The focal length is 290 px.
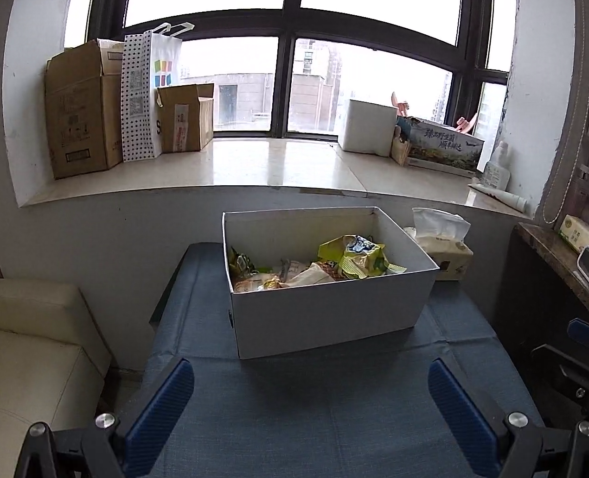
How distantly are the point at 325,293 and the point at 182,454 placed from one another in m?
0.255

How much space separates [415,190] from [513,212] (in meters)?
0.336

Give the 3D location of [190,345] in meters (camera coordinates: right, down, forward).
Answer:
(-0.150, 0.147, 0.365)

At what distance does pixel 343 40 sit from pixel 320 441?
1.141 m

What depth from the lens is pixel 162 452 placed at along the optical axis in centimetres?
22.5

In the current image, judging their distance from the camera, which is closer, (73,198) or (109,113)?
(73,198)

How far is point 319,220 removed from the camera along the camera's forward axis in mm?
511

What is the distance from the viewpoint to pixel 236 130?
102.4 cm

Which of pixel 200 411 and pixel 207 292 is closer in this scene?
pixel 200 411

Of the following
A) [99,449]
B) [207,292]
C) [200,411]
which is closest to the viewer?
[99,449]

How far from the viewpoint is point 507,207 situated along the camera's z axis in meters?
0.662

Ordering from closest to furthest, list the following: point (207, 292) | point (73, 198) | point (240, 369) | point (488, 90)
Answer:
point (240, 369) < point (207, 292) < point (73, 198) < point (488, 90)

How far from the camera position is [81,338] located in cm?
61.8

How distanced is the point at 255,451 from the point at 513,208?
0.878 m

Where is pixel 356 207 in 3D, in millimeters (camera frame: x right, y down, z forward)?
(115, -60, 521)

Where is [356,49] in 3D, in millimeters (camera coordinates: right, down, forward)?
(217, -734, 896)

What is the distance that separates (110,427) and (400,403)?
13.59 inches

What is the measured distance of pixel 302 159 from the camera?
0.759m

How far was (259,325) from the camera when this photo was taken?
32.7 cm

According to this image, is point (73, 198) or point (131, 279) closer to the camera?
point (73, 198)

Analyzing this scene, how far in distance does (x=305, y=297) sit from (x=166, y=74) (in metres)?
0.865

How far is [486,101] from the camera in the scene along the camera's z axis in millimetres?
847

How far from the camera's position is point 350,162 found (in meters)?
0.776
